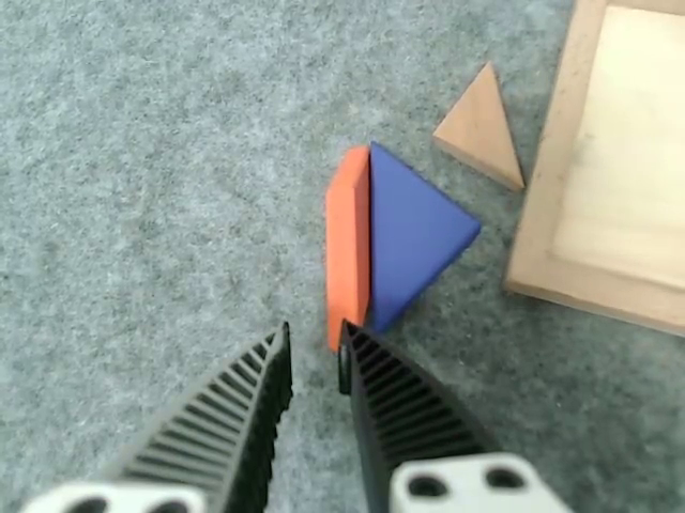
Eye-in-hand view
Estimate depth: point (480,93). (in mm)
About 157 mm

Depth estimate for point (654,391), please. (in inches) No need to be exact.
About 5 in

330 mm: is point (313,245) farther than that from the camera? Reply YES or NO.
NO

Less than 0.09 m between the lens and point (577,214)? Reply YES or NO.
NO

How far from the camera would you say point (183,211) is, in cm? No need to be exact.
About 17 cm

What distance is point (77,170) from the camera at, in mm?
About 188 mm

